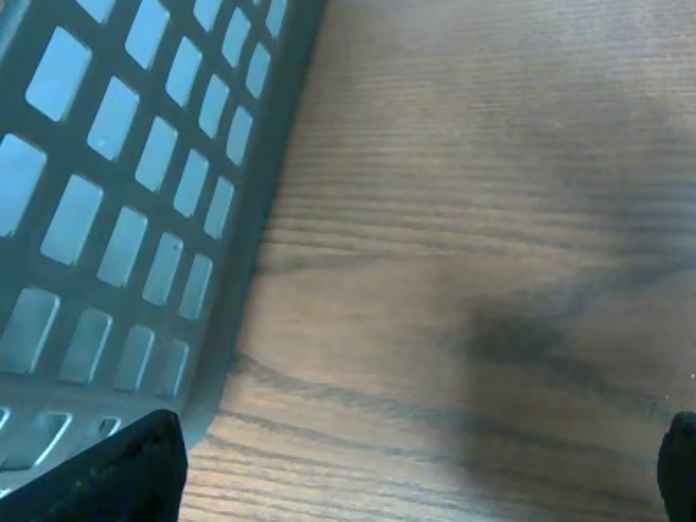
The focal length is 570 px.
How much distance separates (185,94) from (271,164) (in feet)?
0.264

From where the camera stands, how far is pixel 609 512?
19.3 cm

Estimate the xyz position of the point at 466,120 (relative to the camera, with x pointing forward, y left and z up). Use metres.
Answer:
(0.270, -0.058, 0.068)

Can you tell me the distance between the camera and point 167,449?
0.318ft

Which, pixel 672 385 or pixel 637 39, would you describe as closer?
pixel 672 385

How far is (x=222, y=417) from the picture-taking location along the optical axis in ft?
0.875

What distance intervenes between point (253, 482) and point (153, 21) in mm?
183

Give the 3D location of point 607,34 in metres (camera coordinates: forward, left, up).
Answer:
(0.257, -0.124, 0.109)

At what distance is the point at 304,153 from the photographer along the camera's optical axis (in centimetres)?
30.1

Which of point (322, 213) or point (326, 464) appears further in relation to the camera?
point (322, 213)

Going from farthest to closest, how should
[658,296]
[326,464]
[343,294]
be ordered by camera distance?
[343,294] → [326,464] → [658,296]

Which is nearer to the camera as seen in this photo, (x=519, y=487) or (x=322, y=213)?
(x=519, y=487)

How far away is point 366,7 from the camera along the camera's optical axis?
12.69 inches

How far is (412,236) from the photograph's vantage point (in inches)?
10.25

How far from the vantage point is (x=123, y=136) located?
18.8 centimetres

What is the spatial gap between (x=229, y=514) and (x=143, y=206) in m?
0.136

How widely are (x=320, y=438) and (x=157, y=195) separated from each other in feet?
0.387

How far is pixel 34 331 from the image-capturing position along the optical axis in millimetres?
168

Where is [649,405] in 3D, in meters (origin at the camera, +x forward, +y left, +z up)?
(0.199, -0.111, -0.053)

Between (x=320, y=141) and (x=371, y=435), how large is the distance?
0.150m

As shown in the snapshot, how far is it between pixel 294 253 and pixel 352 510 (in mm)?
118

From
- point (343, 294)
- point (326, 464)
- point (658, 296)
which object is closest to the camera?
point (658, 296)

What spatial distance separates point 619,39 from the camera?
0.254 metres
